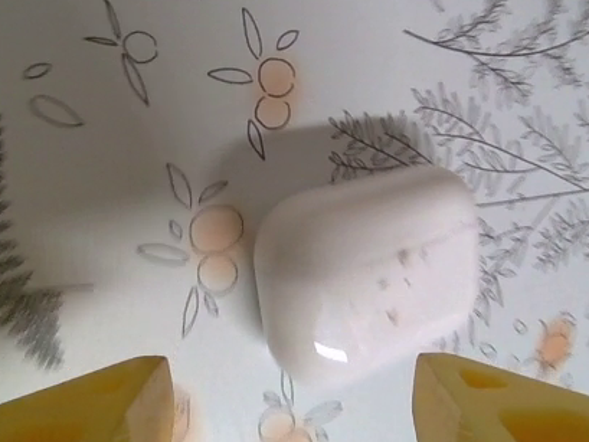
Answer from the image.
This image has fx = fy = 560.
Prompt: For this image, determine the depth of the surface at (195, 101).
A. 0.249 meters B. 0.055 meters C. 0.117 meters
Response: C

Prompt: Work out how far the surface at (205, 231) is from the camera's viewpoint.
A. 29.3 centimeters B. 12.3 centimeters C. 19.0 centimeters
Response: B

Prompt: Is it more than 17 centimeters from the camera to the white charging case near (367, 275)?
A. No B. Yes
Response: A

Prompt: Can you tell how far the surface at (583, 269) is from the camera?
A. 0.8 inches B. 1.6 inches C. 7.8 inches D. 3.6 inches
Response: C

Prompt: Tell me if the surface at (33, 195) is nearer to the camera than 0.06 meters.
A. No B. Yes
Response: A

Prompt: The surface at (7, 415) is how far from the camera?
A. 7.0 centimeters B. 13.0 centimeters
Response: A

